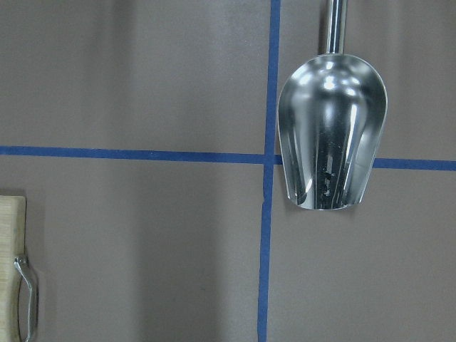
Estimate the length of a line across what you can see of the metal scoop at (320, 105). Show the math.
True size ≈ 9.4 cm
Endpoints: (278, 105), (387, 105)
Size in the image = 387 − 278 = 109 px
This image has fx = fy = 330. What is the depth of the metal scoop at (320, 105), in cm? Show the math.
Depth = focal length × true size / size in the image = 330 × 9.4 / 109 = 28.5 cm
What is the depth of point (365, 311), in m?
0.332
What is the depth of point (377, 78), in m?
0.285
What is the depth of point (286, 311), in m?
0.337
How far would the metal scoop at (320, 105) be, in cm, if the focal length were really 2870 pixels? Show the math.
Depth = focal length × true size / size in the image = 2870 × 9.4 / 109 = 247.5 cm
